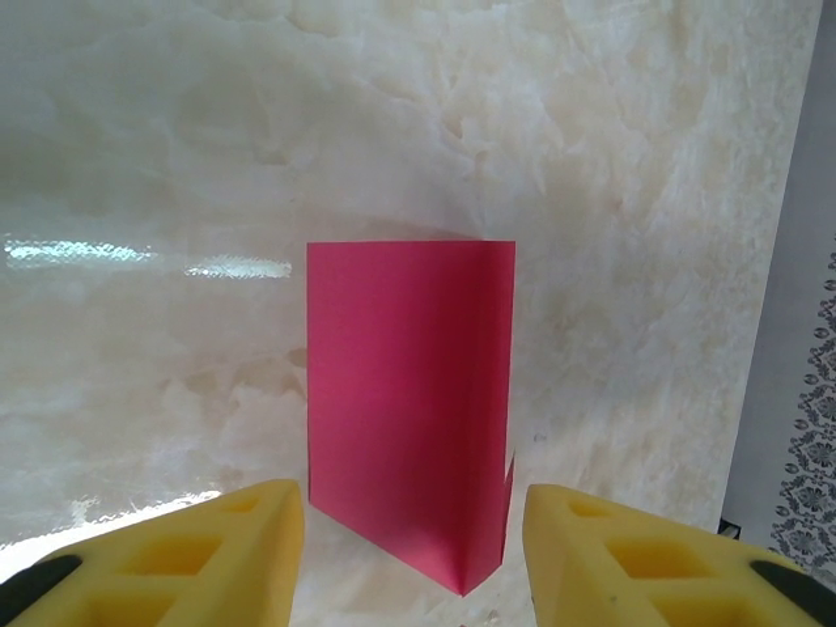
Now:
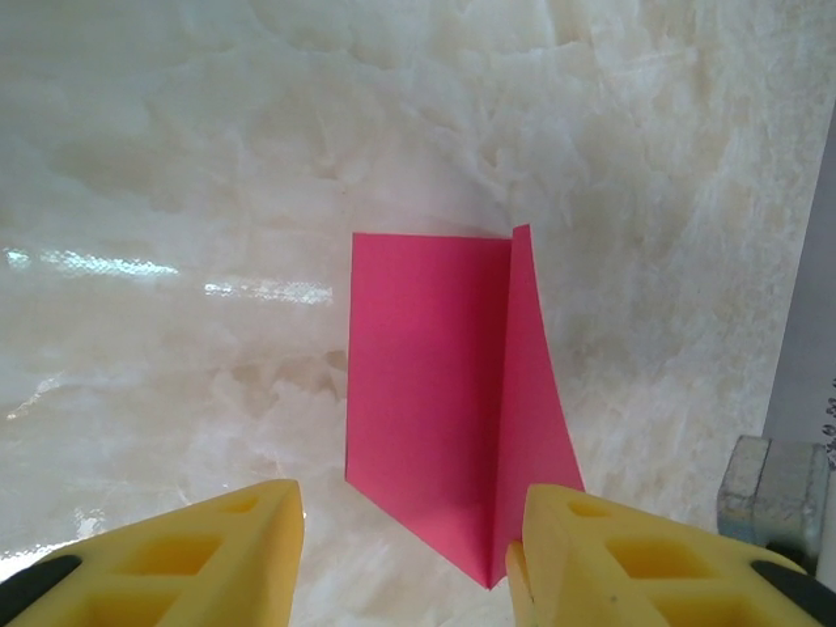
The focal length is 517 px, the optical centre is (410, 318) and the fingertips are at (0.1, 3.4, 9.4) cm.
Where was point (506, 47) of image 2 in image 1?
[466, 4]
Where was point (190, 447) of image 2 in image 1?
[145, 465]
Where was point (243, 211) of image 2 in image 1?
[180, 205]
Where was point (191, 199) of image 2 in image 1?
[116, 198]
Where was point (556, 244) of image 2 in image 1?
[530, 211]
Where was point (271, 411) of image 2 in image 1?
[232, 419]
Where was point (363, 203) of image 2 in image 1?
[315, 189]
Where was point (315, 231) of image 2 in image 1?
[265, 222]
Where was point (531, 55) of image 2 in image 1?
[494, 12]
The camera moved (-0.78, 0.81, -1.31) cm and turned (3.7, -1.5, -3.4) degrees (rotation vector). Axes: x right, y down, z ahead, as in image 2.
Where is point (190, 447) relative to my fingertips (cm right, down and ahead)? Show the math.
In image 1: (145, 465)
Lens distortion: small
Without the rotation = (145, 465) rotated by (-3.7, 1.5, 3.4) degrees = (148, 484)
Parallax in x = 148 - 190 = -42 px
Pixels from centre = 148 - 410 = -262 px
Depth = (focal length × move right - pixels from centre × move ahead) / parallax = (517 × (-0.78) - (-262) × (-1.31)) / (-42) = (-403.26 - 343.22) / (-42) = -746.48 / (-42) = 17.8 cm
Right of the camera = (x - centre x) × depth / focal length = (190 - 410) × 17.8 / 517 = -7.6 cm
Down from the camera = (y - centre y) × depth / focal length = (447 - 318) × 17.8 / 517 = 4.4 cm
Offset = (right, down, depth) - fingertips = (-7.6, 4.4, 17.8) - (0.1, 3.4, 9.4) = (-7.7, 1.0, 8.4) cm
Between the fingers? no
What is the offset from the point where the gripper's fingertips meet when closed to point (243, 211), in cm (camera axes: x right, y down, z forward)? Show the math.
In image 1: (180, 205)
Lens distortion: small
Without the rotation = (180, 205) rotated by (-3.7, 1.5, 3.4) degrees = (205, 228)
Parallax in x = 205 - 243 = -38 px
Pixels from centre = 205 - 410 = -205 px
Depth = (focal length × move right - pixels from centre × move ahead) / parallax = (517 × (-0.78) - (-205) × (-1.31)) / (-38) = (-403.26 - 268.55) / (-38) = -671.81 / (-38) = 17.7 cm
Right of the camera = (x - centre x) × depth / focal length = (243 - 410) × 17.7 / 517 = -5.7 cm
Down from the camera = (y - centre y) × depth / focal length = (211 - 318) × 17.7 / 517 = -3.7 cm
Offset = (right, down, depth) - fingertips = (-5.7, -3.7, 17.7) - (0.1, 3.4, 9.4) = (-5.8, -7.1, 8.3) cm
Between the fingers? no
